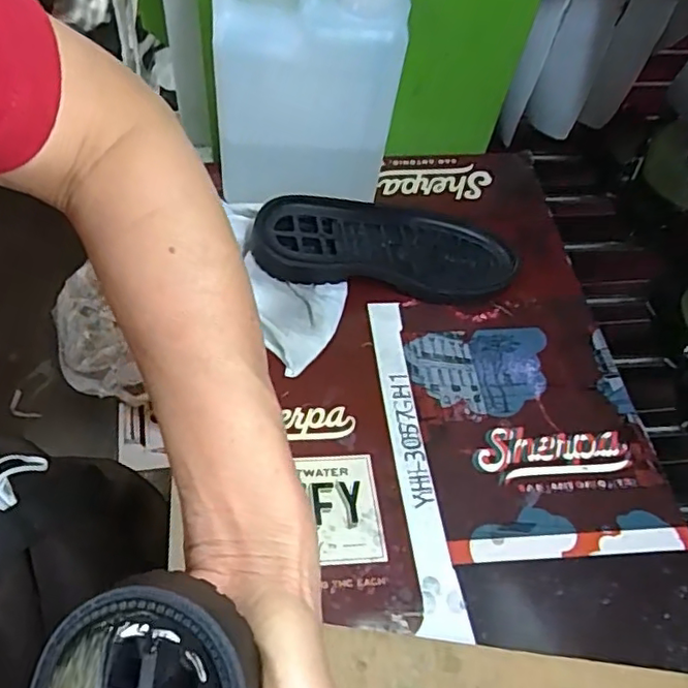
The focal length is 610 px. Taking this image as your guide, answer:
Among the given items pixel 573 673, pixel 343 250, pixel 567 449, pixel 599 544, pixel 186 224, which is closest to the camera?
pixel 186 224

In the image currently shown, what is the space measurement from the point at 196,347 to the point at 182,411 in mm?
27

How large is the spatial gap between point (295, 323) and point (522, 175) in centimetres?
28.7

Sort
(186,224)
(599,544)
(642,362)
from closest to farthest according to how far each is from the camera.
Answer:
(186,224) < (599,544) < (642,362)

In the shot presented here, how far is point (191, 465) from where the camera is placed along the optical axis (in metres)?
0.245

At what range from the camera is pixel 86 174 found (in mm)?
261

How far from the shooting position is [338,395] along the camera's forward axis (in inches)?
17.44

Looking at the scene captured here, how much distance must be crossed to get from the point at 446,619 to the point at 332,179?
32.3 centimetres

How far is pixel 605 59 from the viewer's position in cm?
57.6

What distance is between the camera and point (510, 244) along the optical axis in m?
0.548

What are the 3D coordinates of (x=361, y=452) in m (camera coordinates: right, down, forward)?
(0.011, 0.075, 0.422)

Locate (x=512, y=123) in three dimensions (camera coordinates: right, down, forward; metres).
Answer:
(0.163, -0.215, 0.617)

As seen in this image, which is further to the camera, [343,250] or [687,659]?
[343,250]

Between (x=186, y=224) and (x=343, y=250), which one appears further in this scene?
(x=343, y=250)

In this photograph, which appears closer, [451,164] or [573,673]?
[573,673]

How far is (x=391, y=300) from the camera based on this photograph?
499mm

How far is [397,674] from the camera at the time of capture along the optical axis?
12.86 inches

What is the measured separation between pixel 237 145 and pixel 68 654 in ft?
1.254

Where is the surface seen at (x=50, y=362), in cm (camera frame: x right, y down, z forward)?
(-66.1, 4.1, 133.0)

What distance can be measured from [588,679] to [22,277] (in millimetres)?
1464

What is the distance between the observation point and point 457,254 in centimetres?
52.8

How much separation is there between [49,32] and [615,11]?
47.2 centimetres

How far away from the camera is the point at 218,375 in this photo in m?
0.247
